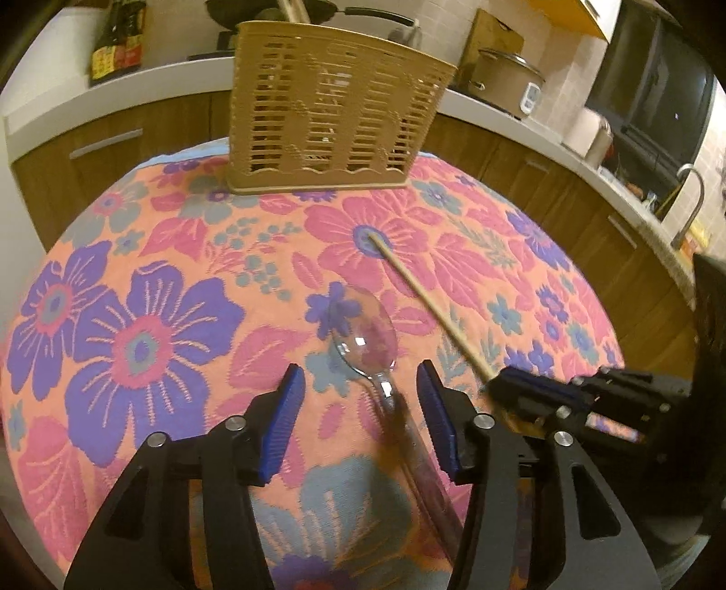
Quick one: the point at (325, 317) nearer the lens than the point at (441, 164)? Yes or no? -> Yes.
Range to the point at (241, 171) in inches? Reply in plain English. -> 7.6 inches or so.
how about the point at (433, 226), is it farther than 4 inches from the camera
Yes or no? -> Yes.
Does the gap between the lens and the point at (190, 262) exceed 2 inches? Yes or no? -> Yes.
